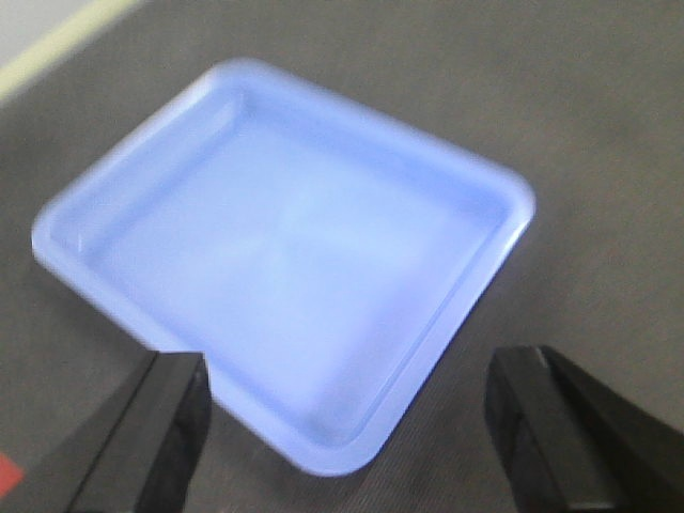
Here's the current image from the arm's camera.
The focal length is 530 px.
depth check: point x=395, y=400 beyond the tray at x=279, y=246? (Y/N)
N
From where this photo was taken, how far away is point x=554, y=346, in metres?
0.361 metres
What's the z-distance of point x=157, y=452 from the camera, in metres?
0.084 metres
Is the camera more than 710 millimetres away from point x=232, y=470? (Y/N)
N
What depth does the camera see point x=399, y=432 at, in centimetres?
33.9 centimetres
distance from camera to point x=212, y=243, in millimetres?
443 millimetres
